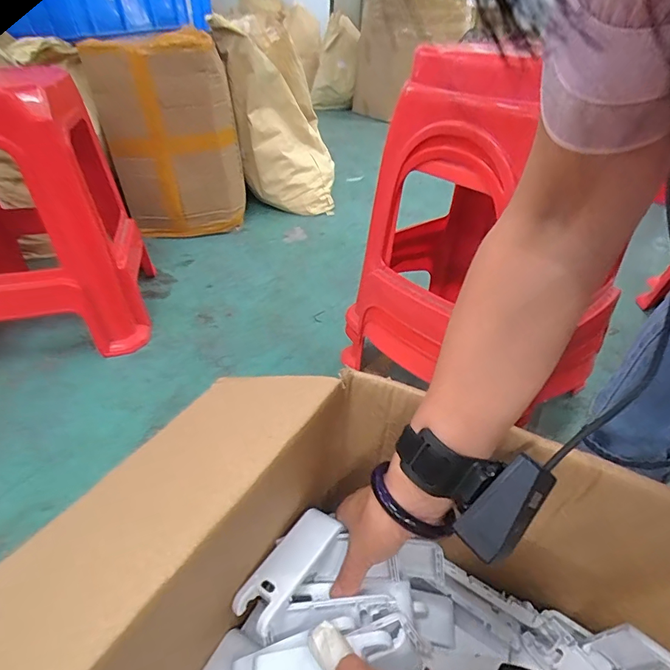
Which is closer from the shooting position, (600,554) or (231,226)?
(600,554)

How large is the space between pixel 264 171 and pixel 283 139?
0.420ft

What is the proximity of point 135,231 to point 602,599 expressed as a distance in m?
1.09

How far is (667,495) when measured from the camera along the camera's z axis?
290 millimetres

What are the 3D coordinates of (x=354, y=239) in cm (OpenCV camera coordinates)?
(6.0, -30.1, 134.1)

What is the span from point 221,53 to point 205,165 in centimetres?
29.5

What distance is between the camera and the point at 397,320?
2.262 ft

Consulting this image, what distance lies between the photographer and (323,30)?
242.6 cm

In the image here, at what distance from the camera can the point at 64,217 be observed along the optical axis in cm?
77.5

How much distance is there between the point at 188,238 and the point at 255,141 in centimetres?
37.4

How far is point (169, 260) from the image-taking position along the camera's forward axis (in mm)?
1234

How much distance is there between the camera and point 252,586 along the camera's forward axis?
13.58 inches

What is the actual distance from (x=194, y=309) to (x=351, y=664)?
2.903ft

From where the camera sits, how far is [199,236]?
1.35m

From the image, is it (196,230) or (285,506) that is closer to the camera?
(285,506)

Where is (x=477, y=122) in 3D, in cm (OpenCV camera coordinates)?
(17.4, -26.0, 52.1)

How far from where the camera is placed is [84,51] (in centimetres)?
120.1

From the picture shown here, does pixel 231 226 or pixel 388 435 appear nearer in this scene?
pixel 388 435

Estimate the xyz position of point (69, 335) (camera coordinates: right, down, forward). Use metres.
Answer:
(-0.580, 0.001, 0.933)

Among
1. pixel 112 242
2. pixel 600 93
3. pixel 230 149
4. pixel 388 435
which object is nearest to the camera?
pixel 600 93

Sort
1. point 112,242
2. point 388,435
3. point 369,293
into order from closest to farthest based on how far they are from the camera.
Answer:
point 388,435
point 369,293
point 112,242

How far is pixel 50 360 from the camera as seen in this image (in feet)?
2.82

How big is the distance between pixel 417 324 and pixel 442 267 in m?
0.33
